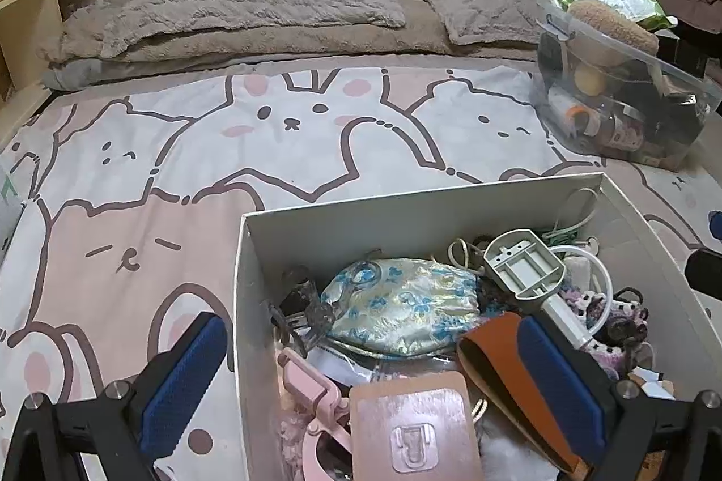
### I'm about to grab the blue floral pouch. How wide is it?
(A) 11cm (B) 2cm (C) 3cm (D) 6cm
(A) 11cm

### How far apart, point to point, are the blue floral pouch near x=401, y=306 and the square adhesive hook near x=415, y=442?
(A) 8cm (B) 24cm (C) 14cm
(A) 8cm

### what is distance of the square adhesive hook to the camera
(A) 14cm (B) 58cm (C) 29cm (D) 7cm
(A) 14cm

